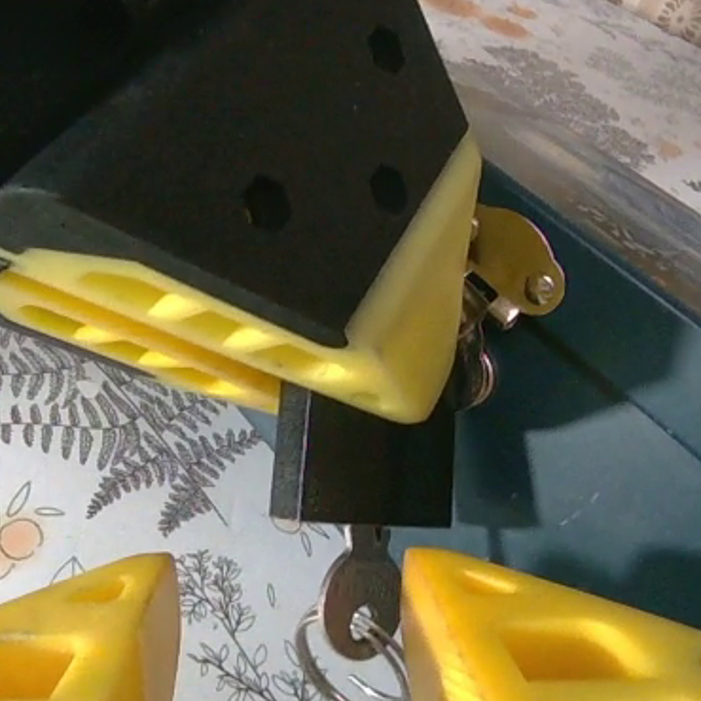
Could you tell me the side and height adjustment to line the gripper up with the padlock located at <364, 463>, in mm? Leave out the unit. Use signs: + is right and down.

(11, -7)

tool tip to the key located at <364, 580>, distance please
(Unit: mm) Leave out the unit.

21

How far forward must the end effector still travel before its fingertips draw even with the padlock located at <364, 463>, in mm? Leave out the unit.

17

